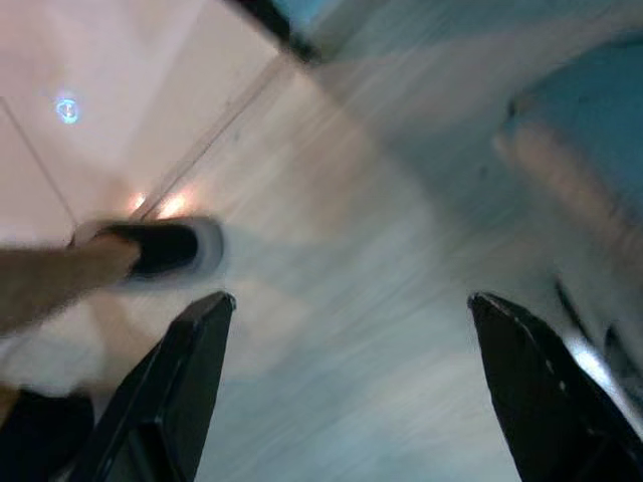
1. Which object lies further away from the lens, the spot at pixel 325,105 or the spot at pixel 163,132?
The spot at pixel 163,132
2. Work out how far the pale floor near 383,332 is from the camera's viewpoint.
~47.9 centimetres
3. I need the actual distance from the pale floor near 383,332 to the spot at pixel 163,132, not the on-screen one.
~40.5 centimetres
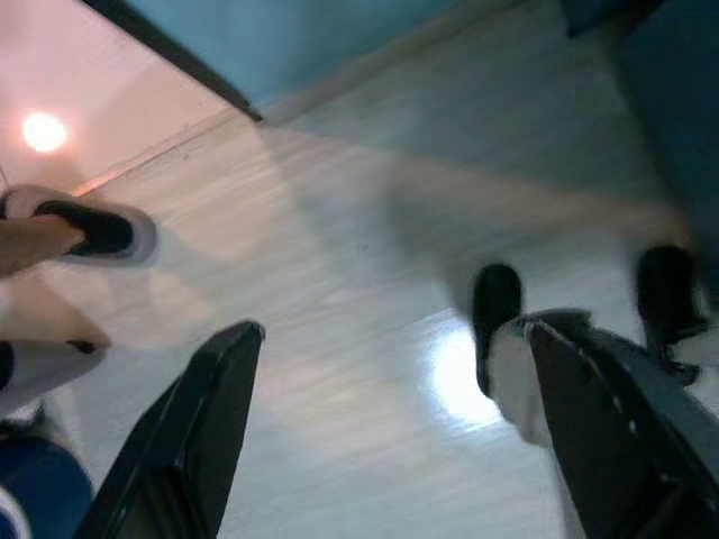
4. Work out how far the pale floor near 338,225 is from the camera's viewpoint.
~68.1 centimetres
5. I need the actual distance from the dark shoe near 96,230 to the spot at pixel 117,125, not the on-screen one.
~18.0 centimetres
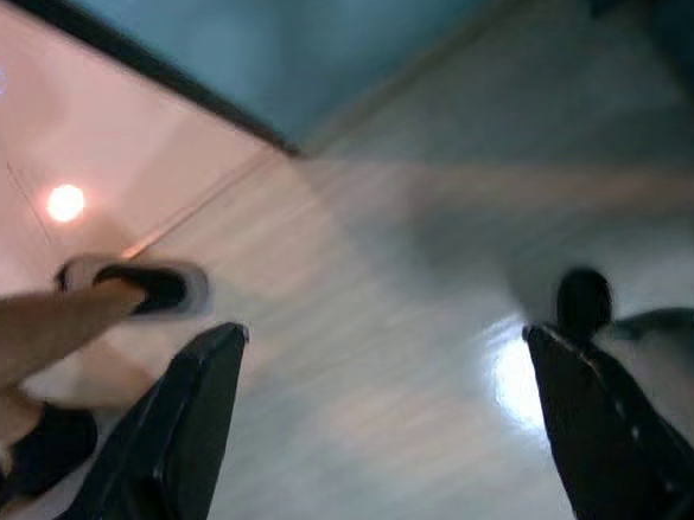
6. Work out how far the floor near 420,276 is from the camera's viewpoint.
~68.8 centimetres
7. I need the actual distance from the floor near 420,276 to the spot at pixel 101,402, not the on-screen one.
~57.4 centimetres
